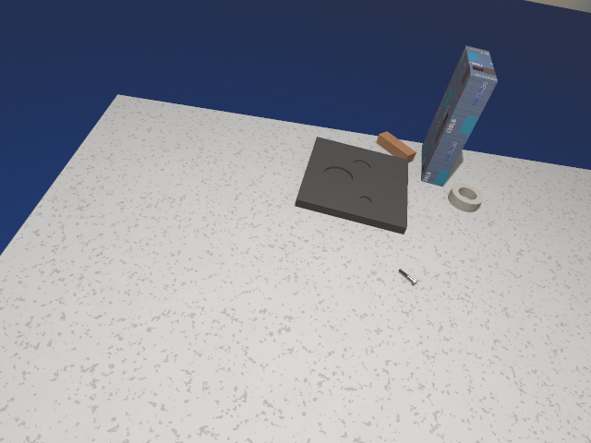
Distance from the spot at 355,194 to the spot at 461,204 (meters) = 0.19
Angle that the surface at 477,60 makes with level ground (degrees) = 0
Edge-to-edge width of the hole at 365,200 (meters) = 0.02
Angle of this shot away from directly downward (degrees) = 46
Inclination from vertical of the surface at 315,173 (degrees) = 90
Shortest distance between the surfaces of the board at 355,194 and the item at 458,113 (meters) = 0.03
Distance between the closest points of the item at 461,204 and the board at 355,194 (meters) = 0.08
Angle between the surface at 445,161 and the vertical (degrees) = 0
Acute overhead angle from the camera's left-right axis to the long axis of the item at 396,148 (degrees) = 52
